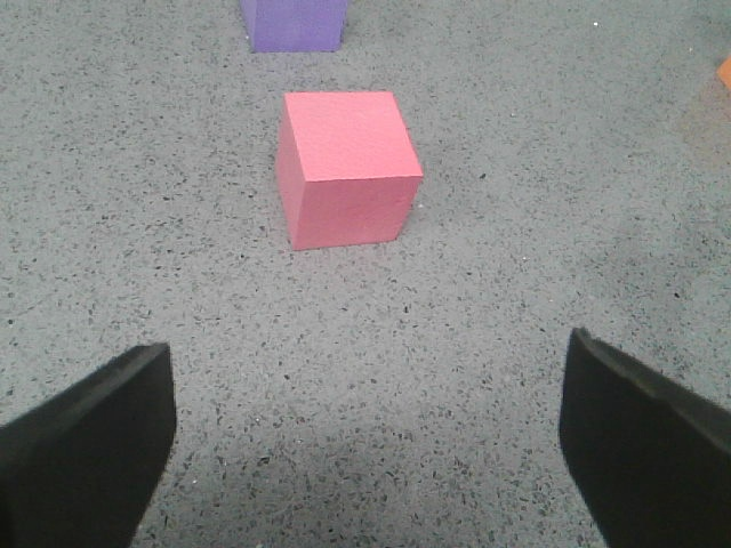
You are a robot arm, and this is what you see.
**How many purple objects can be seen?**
One

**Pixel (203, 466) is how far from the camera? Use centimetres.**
around 23.4 cm

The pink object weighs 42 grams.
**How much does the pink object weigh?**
The pink object weighs 42 grams.

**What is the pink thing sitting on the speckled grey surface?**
It is a plain pink cube-shaped block.

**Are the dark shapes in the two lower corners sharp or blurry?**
Blurry

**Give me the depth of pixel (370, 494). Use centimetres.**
around 24.0 cm

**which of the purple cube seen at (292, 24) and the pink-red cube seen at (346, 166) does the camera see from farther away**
the purple cube

